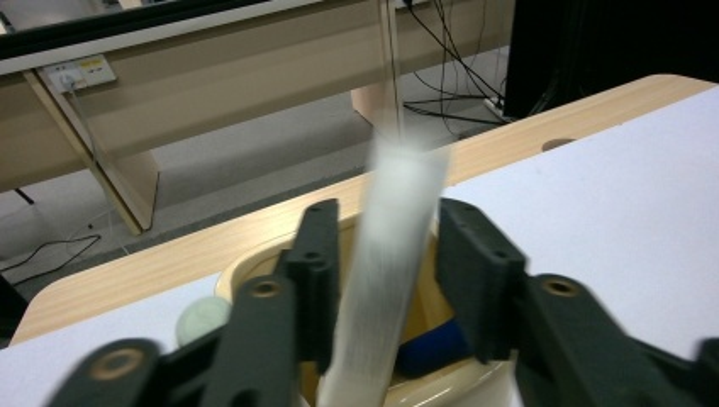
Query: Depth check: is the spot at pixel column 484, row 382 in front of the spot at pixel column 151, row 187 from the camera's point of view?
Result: Yes
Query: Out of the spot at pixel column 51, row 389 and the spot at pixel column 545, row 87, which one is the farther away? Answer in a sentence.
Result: The spot at pixel column 545, row 87 is further away.
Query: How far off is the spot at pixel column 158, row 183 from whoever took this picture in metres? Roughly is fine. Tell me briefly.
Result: Maybe 1.8 m.
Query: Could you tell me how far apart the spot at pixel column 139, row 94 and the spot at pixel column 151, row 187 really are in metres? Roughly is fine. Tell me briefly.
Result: Close to 0.6 m.
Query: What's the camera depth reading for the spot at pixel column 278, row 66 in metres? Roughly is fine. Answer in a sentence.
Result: I'd say 1.4 m.
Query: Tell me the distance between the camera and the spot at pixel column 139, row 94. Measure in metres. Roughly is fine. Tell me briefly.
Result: Estimated at 1.3 m.
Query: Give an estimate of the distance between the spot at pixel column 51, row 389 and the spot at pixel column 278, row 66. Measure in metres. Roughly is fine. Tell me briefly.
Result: Close to 1.3 m.
